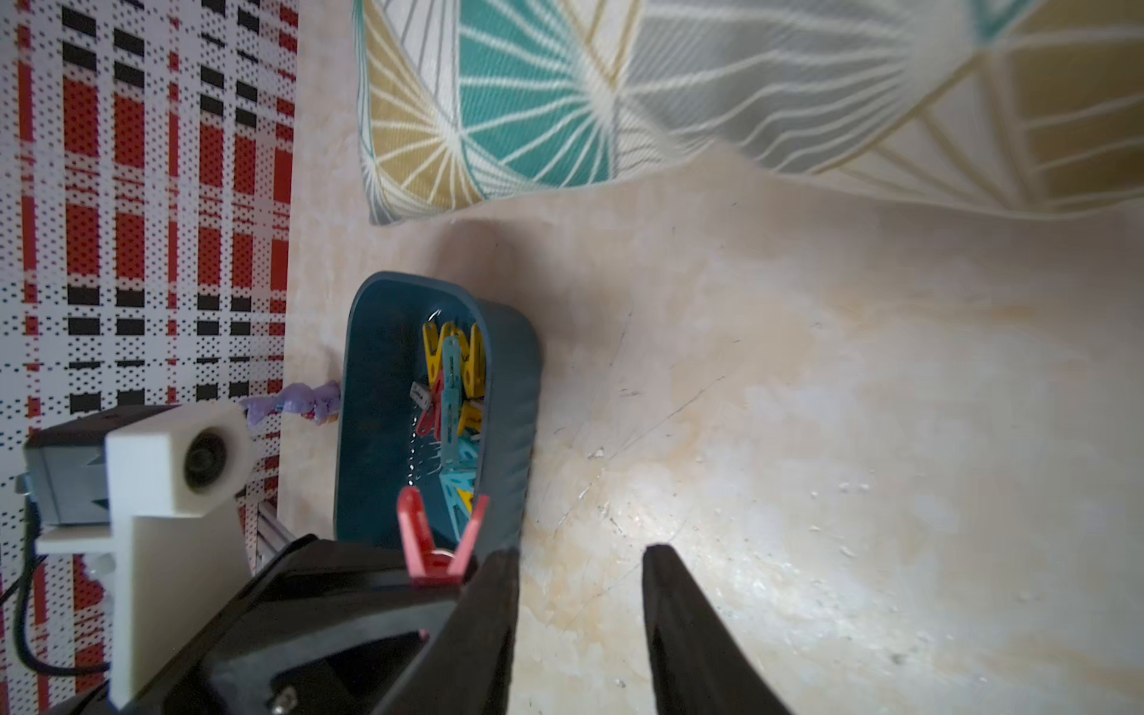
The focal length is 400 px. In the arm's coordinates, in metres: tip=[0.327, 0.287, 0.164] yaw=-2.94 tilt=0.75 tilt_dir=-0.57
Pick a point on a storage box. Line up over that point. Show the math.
Storage box: at (372, 372)
Spot straight below the gripper: (739, 461)
Gap right in the image ≈ -0.280 m
Gap up in the image ≈ 0.043 m
Image right, in the arm's axes = (cos(yaw), sin(yaw)) = (cos(-2.94), sin(-2.94)) = (-0.980, -0.200)
Image up, in the arm's axes = (-sin(yaw), cos(yaw)) = (0.200, -0.980)
Move = gap right × image right + gap up × image up = -0.280 × (-0.980, -0.200) + 0.043 × (0.200, -0.980) = (0.283, 0.014) m
New position = tip + move = (0.327, 0.287) + (0.283, 0.014) = (0.610, 0.301) m
Distance to move = √(0.283² + 0.014²) = 0.283 m
Lined up to begin with (within 0.02 m)? 0.283 ≥ 0.02, so no
